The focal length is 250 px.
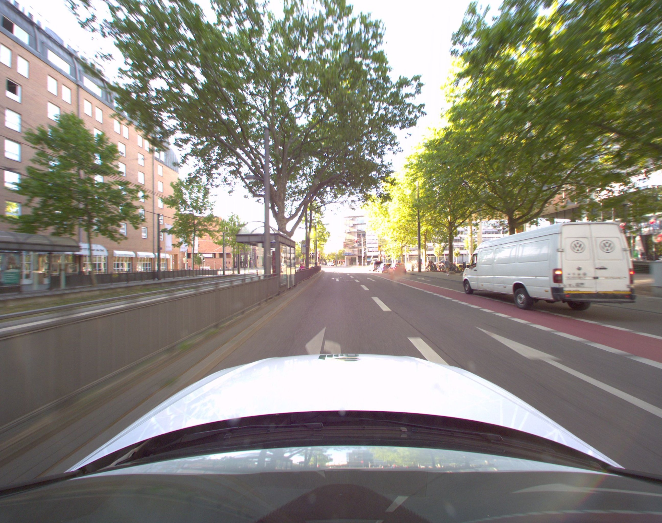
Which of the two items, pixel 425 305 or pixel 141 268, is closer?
pixel 425 305

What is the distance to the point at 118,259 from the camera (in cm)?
3390

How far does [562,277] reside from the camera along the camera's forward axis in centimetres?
652

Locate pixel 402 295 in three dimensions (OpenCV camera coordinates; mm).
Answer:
(3183, 1652, 11840)

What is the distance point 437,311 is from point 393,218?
37.3 meters

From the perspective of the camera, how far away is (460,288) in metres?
14.6

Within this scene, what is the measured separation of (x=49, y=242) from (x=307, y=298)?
1472 cm

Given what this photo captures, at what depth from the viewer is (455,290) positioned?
13.8 m

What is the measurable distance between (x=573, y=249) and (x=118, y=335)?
31.3 feet

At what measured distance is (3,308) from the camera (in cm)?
1011

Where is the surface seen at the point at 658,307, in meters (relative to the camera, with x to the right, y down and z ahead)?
(10.37, 1.51, 7.96)

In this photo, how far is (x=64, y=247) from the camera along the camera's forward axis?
14.0m

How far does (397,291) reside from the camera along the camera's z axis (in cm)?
1336

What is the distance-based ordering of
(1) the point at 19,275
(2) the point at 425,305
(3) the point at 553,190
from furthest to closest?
(3) the point at 553,190, (1) the point at 19,275, (2) the point at 425,305

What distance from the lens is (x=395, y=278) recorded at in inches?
919

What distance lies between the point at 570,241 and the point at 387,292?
7.67 meters

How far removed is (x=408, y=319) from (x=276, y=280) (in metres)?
5.61

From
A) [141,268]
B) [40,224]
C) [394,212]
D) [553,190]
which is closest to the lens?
[40,224]

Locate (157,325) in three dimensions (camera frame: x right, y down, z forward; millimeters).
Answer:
(-2442, 881, 3395)

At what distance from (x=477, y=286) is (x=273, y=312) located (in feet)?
29.9

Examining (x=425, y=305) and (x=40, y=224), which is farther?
(x=40, y=224)

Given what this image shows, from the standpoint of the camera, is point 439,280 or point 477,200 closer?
point 477,200

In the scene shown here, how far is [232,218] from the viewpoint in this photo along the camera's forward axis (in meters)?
39.3
